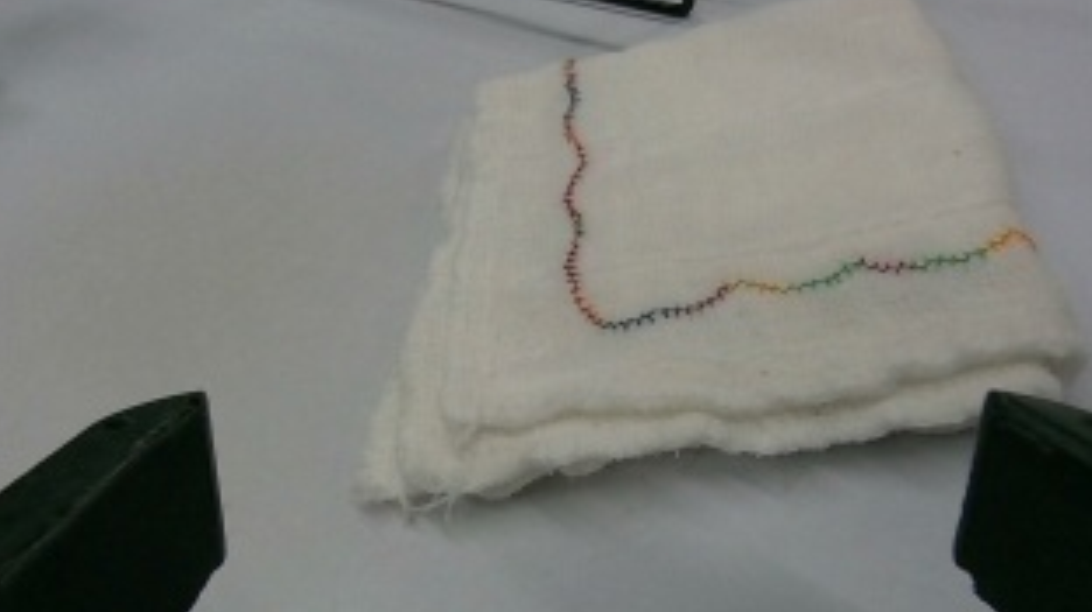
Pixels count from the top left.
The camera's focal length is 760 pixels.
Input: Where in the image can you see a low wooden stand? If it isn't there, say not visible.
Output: not visible
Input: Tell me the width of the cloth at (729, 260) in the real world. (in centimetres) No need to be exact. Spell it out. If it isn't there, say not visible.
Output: thirteen centimetres
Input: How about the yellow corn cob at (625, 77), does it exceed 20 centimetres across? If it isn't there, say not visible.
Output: not visible
